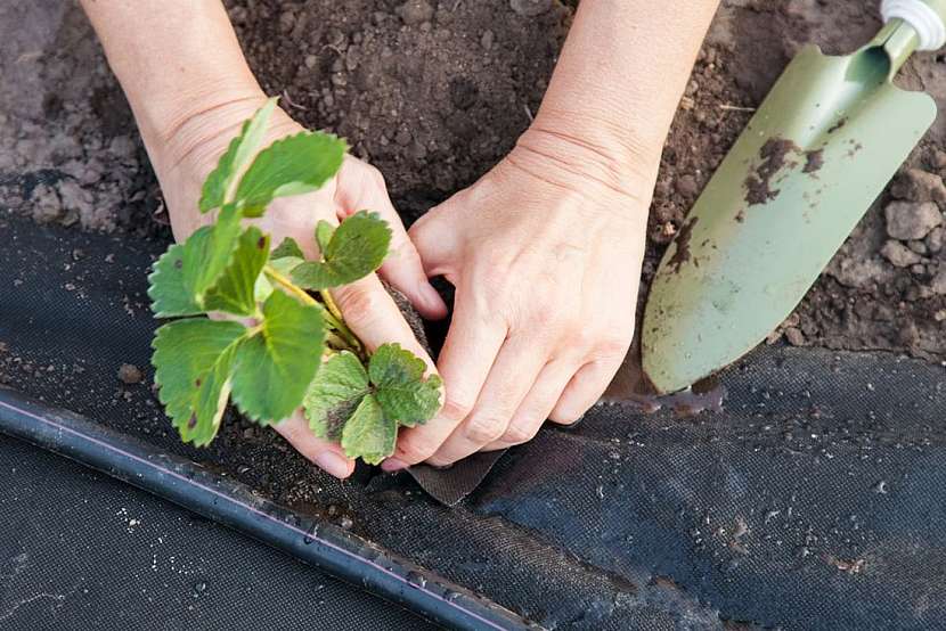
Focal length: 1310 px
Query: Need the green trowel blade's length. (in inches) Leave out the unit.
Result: 7.1
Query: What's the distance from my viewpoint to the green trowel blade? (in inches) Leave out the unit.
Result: 21.3
